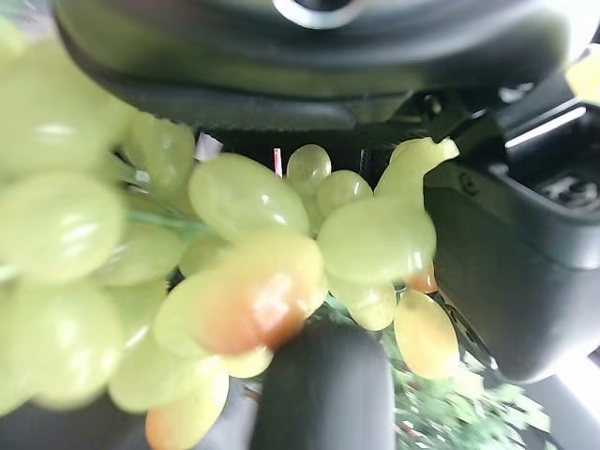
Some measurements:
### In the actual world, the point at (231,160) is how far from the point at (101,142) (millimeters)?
Between the point at (231,160) and the point at (101,142), the distance is 27 mm.

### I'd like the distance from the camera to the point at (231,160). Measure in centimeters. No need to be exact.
Along the camera's viewing axis, the point at (231,160) is 7 cm out.

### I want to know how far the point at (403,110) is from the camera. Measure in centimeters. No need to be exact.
The point at (403,110) has a depth from the camera of 6 cm.

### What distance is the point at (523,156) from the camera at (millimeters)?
The depth of the point at (523,156) is 55 mm.

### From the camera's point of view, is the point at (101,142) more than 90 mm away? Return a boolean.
False

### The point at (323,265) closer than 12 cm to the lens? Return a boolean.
True

